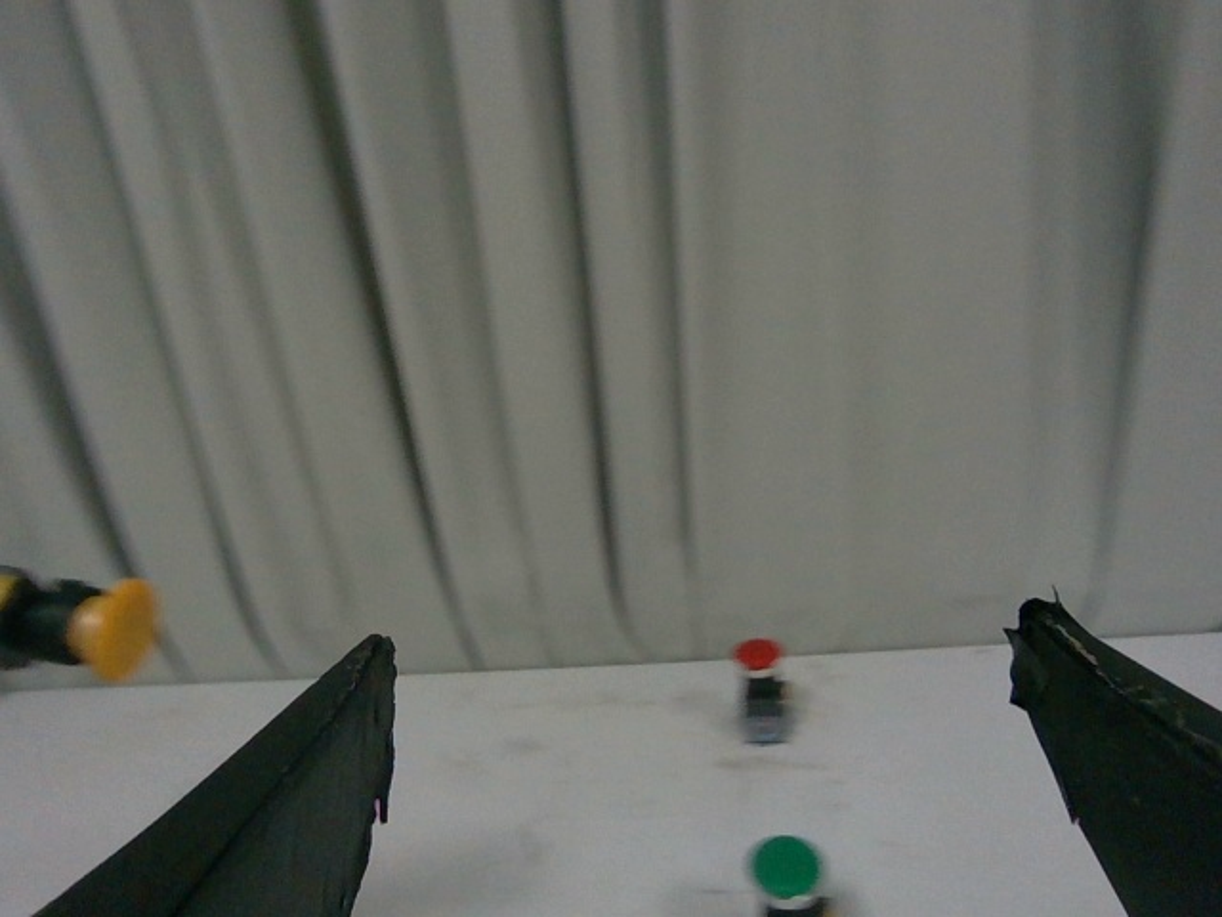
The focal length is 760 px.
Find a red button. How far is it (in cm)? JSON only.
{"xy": [762, 688], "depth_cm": 58.0}
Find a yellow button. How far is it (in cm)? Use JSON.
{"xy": [96, 625], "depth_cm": 27.6}
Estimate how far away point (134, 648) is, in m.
0.289
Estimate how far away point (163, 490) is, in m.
0.736
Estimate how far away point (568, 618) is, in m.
0.720
